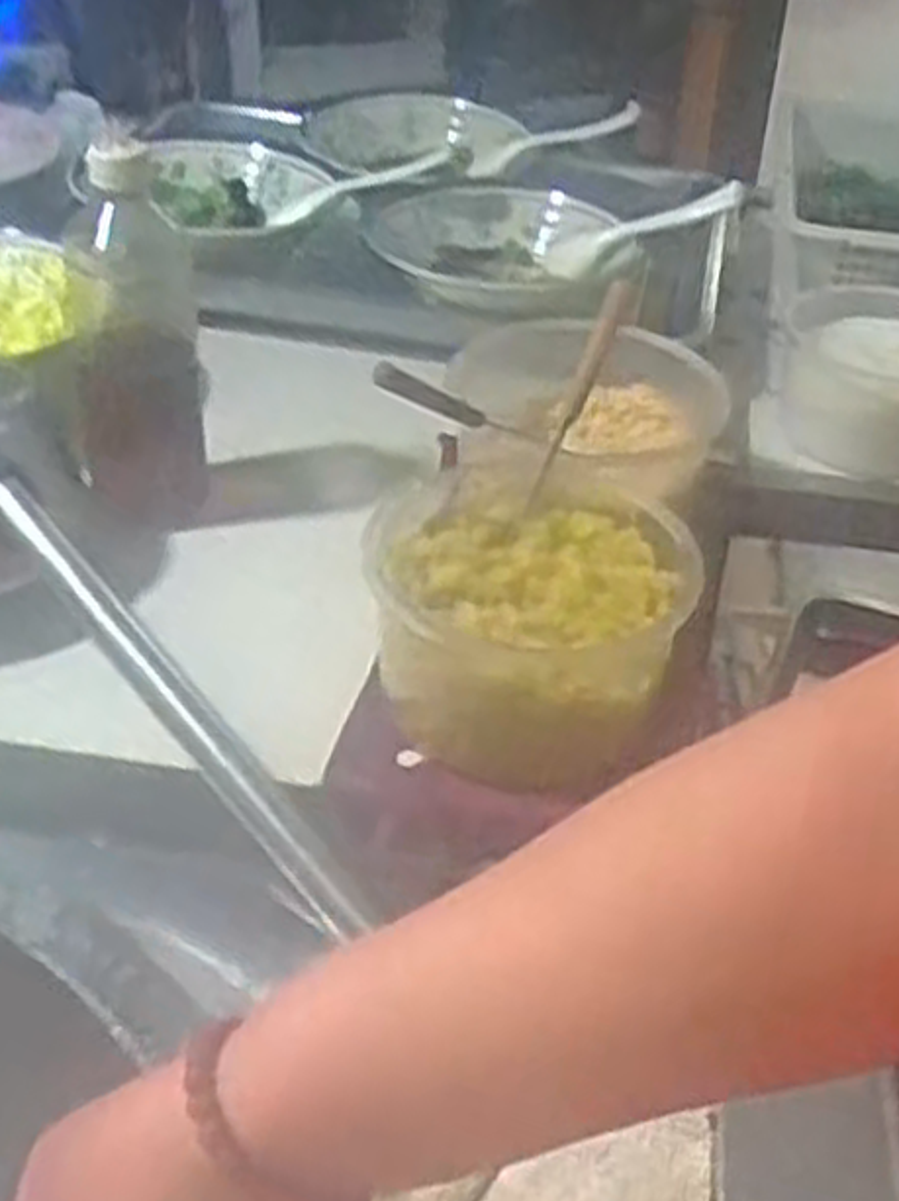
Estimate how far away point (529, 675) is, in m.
0.622
